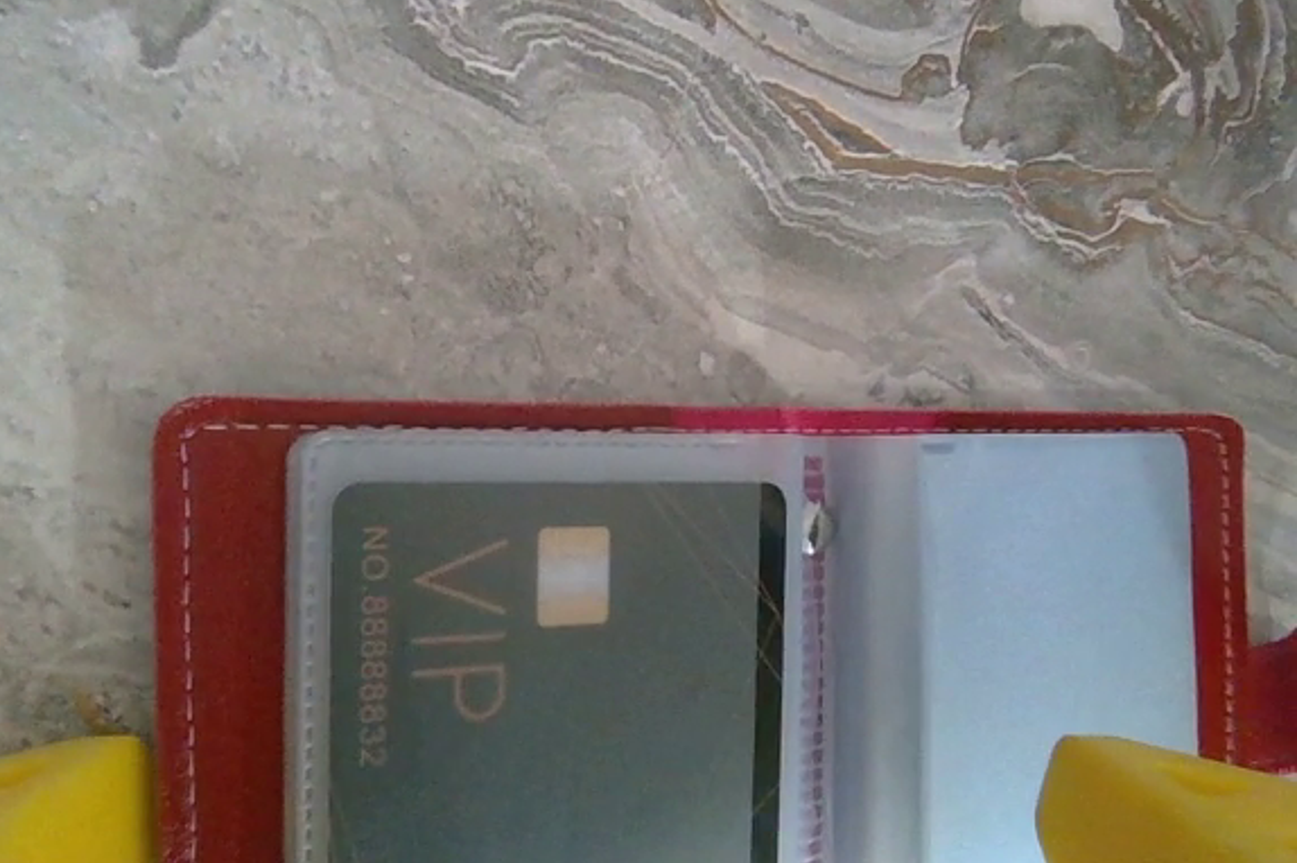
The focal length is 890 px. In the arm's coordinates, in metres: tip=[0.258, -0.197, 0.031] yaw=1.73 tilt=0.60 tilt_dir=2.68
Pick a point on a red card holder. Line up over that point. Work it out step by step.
Red card holder: at (220, 457)
Spot straight below the gripper: (566, 760)
Gap right in the picture ≈ -0.037 m
Gap up in the picture ≈ 0.034 m
Picture right, in the arm's axes = (cos(yaw), sin(yaw)) = (cos(1.73), sin(1.73)) = (-0.159, 0.987)
Picture up, in the arm's axes = (-sin(yaw), cos(yaw)) = (-0.987, -0.159)
Move = gap right × picture right + gap up × picture up = -0.037 × (-0.159, 0.987) + 0.034 × (-0.987, -0.159) = (-0.028, -0.042) m
Goal = tip + move = (0.258, -0.197) + (-0.028, -0.042) = (0.230, -0.239) m
Length of the move = √((-0.028)² + (-0.042)²) = 0.050 m
Already lined up (within 0.02 m)? 0.050 ≥ 0.02, so no
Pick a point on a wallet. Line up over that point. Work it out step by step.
Wallet: at (552, 699)
Spot straight below the gripper: (566, 760)
Gap right in the picture ≈ -0.002 m
Gap up in the picture ≈ 0.007 m
Picture right, in the arm's axes = (cos(yaw), sin(yaw)) = (cos(1.73), sin(1.73)) = (-0.159, 0.987)
Picture up, in the arm's axes = (-sin(yaw), cos(yaw)) = (-0.987, -0.159)
Move = gap right × picture right + gap up × picture up = -0.002 × (-0.159, 0.987) + 0.007 × (-0.987, -0.159) = (-0.007, -0.003) m
Goal = tip + move = (0.258, -0.197) + (-0.007, -0.003) = (0.251, -0.200) m
Length of the move = √((-0.007)² + (-0.003)²) = 0.008 m
Already lined up (within 0.02 m)? 0.008 < 0.02, so yes
